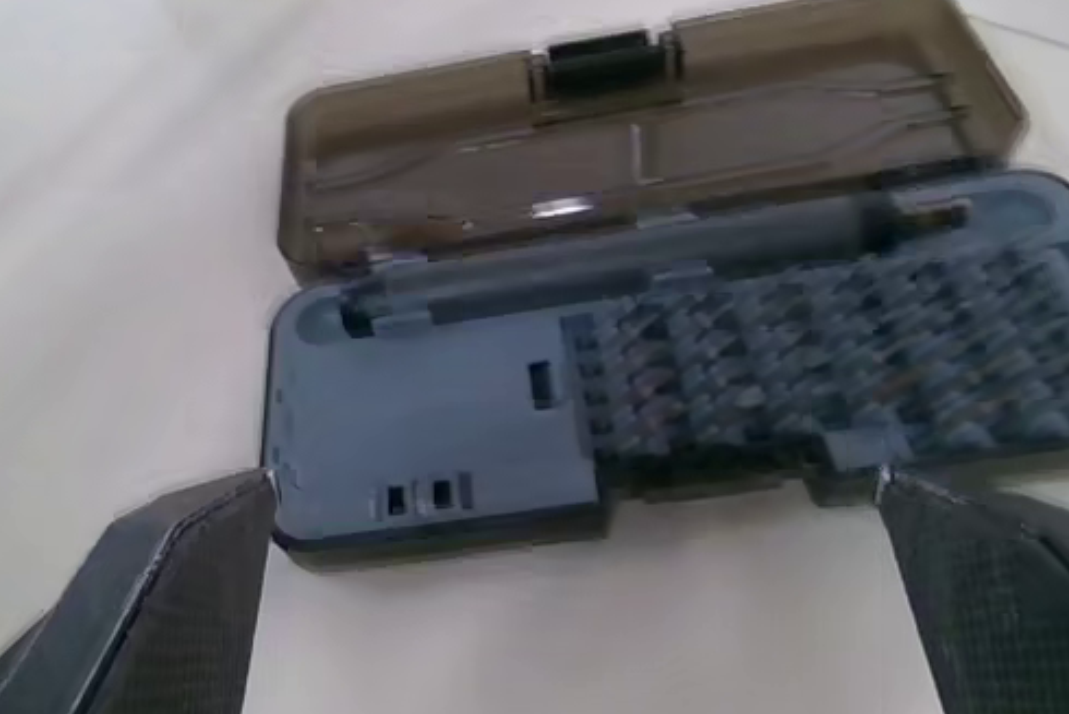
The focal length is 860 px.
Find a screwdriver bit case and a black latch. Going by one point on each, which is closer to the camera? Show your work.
Screwdriver bit case: at (731, 250), depth ≈ 22.3 cm
Black latch: at (616, 62), depth ≈ 27.5 cm
Depths: 22.3 < 27.5
Answer: screwdriver bit case
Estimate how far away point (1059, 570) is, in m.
0.069
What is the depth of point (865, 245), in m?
0.216
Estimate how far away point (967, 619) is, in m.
0.083
